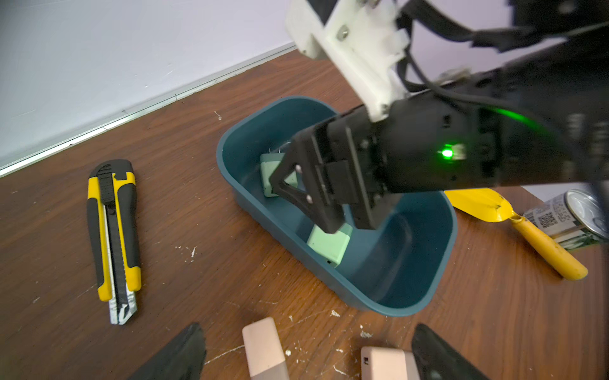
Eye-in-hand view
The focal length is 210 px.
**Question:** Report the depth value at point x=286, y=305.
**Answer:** 21.6 centimetres.

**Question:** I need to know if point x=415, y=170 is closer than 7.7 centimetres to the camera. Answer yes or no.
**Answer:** No.

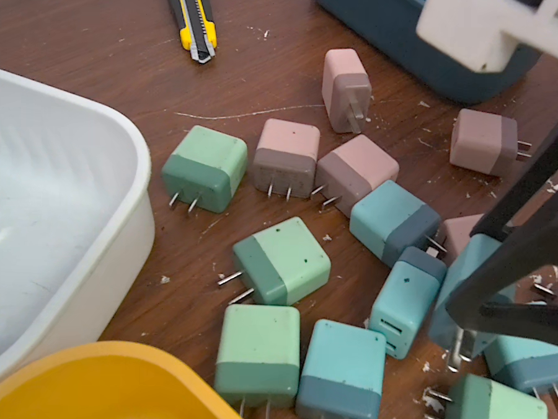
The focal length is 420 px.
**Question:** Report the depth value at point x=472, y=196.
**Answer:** 30.4 centimetres.

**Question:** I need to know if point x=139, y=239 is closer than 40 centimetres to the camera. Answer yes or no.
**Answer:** Yes.

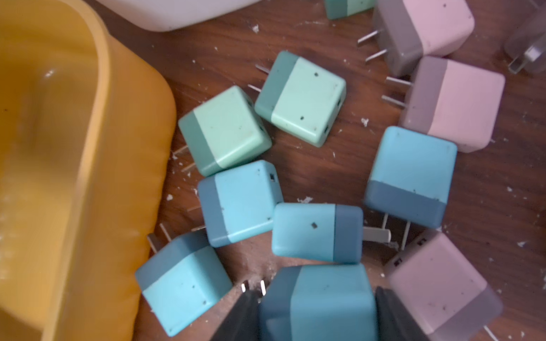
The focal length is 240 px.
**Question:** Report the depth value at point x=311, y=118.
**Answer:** 14.6 centimetres.

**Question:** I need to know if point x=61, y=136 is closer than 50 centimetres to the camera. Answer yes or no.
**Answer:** Yes.

